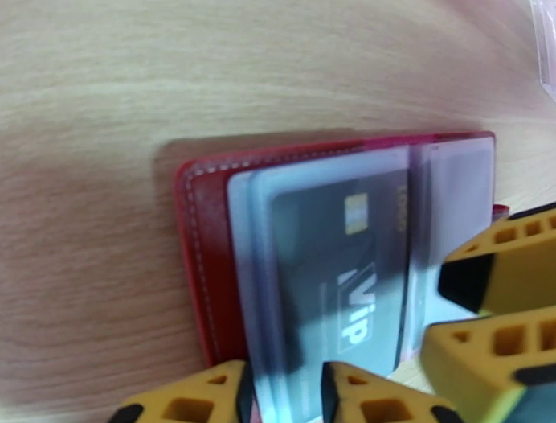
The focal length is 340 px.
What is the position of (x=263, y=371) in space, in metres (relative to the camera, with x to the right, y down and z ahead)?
(-0.004, 0.048, 0.093)

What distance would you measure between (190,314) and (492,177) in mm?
144

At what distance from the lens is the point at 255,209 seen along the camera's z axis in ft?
0.265

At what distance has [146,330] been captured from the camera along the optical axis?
8.2 cm

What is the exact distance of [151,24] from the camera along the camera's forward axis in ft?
0.220

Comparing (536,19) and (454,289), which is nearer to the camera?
(454,289)

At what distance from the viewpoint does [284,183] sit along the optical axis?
8.3 cm

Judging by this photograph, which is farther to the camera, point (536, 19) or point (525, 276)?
point (536, 19)

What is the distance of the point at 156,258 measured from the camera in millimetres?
80

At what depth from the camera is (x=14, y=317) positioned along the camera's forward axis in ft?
0.202

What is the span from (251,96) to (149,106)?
0.088ft

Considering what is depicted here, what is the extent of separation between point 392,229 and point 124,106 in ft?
0.284

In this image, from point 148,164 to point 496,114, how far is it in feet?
0.595

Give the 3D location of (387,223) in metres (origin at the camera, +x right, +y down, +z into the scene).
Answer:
(0.035, 0.004, 0.104)

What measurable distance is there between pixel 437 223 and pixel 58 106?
129mm

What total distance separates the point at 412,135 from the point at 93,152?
4.04 inches

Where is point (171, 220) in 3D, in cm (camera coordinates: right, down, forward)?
(-2.6, 0.2, 8.0)

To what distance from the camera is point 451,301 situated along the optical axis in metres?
0.114

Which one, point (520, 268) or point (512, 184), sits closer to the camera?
point (520, 268)

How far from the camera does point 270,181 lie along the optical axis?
0.264ft

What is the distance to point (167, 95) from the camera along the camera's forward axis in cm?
7.4

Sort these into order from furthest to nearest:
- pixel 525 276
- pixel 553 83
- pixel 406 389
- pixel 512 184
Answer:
1. pixel 553 83
2. pixel 512 184
3. pixel 525 276
4. pixel 406 389

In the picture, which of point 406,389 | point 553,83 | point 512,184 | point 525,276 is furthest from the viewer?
point 553,83
